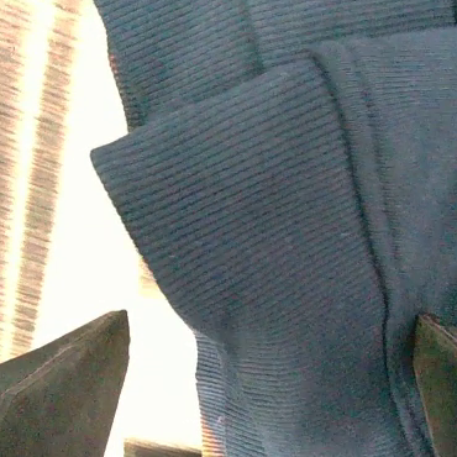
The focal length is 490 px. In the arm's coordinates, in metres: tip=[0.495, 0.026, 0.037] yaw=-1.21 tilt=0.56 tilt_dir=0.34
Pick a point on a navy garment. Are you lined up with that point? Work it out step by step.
Navy garment: at (364, 147)
Going straight down, the gripper lands at: (267, 323)
Gap right in the image ≈ 0.025 m
Gap up in the image ≈ 0.054 m
Image right, in the arm's axes = (cos(yaw), sin(yaw)) = (cos(-1.21), sin(-1.21)) = (0.353, -0.936)
Image up, in the arm's axes = (-sin(yaw), cos(yaw)) = (0.936, 0.353)
Move = gap right * image right + gap up * image up = 0.025 * (0.353, -0.936) + 0.054 * (0.936, 0.353) = (0.059, -0.004) m
New position = tip + move = (0.495, 0.026) + (0.059, -0.004) = (0.554, 0.022) m
Length of the move = sqrt(0.059^2 + (-0.004)^2) = 0.059 m
Lined up (within 0.02 m)? 0.059 >= 0.02, so no
